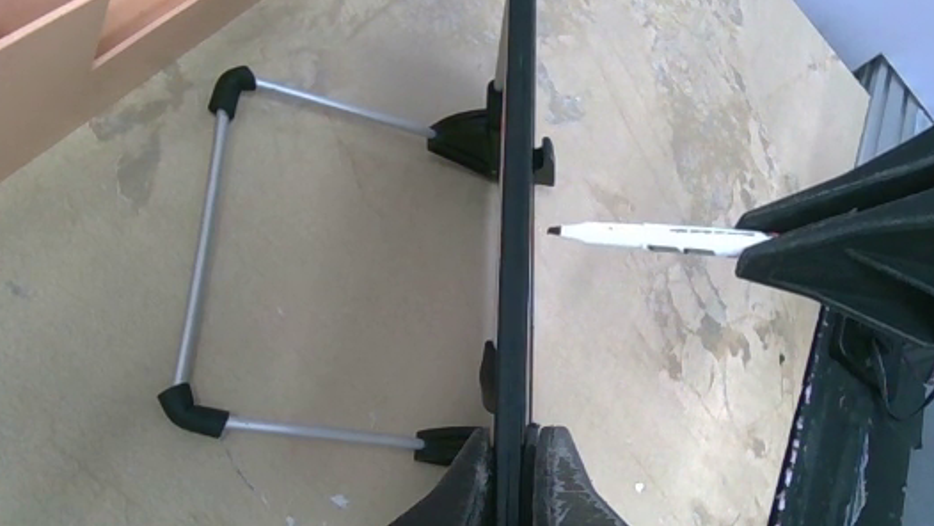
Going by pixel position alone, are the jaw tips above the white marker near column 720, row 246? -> No.
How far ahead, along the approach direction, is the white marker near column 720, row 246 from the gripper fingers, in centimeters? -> That'd be 12.5 cm.
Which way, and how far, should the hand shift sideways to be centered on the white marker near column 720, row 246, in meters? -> Looks like 0.064 m right.
